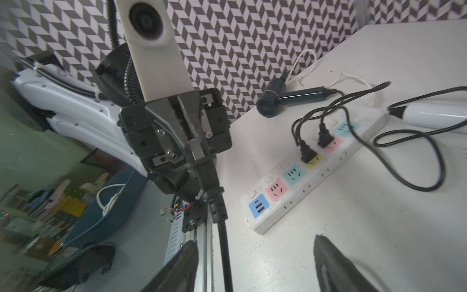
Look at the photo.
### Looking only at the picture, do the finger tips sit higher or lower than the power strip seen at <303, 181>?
lower

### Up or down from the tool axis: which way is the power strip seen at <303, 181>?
down

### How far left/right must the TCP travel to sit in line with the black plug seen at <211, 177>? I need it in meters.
0.027 m to the left

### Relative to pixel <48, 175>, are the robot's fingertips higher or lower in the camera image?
lower

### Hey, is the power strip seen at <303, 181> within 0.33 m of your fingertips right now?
yep

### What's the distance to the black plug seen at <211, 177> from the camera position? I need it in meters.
0.104 m

